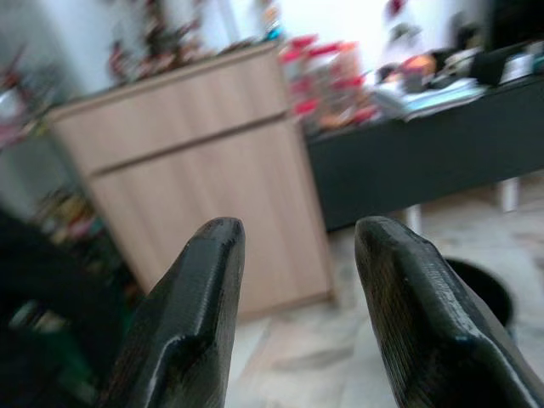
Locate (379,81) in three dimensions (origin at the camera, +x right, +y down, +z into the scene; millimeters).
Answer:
(393, -454, 1291)

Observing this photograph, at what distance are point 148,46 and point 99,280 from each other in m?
0.612

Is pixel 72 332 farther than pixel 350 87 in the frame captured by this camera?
No

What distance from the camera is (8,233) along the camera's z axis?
0.791 m

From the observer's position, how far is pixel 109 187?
90.4cm

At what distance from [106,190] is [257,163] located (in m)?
0.403

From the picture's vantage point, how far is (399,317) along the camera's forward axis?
0.232ft

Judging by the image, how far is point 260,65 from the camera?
0.827 m

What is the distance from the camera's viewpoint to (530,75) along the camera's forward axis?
1.060 meters

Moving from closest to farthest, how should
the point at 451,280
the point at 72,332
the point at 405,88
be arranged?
the point at 451,280
the point at 72,332
the point at 405,88

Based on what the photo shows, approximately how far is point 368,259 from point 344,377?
96.2 centimetres

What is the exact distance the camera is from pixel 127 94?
82.6 centimetres

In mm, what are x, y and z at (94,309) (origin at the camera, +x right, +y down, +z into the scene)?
(-448, 268, 855)

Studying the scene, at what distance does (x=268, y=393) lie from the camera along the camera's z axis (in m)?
0.942

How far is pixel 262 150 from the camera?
0.902m

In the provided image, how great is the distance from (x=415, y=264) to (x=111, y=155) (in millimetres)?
927

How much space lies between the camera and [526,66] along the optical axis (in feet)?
3.480

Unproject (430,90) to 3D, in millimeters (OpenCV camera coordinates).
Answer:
(469, -336, 1035)

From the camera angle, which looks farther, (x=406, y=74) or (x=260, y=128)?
(x=406, y=74)

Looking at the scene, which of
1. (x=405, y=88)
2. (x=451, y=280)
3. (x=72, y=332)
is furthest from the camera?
(x=405, y=88)

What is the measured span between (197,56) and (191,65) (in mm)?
136

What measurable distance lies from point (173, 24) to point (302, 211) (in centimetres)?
67.4

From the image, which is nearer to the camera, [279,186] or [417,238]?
[417,238]
